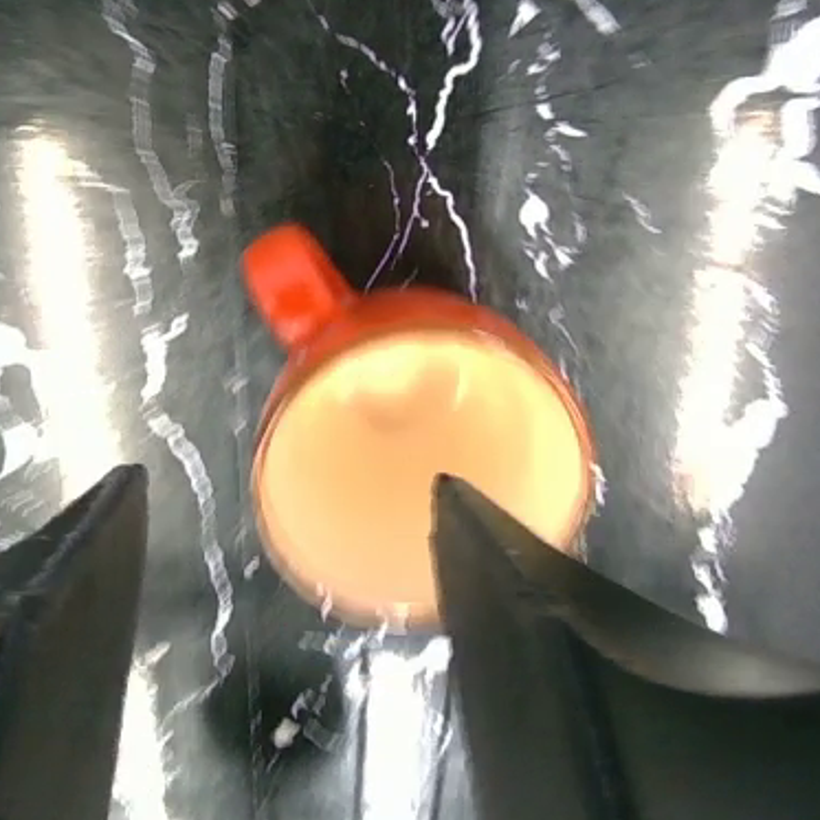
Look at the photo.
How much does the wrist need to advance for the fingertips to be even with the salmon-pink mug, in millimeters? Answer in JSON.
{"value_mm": 18}
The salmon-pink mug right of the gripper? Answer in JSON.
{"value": true}
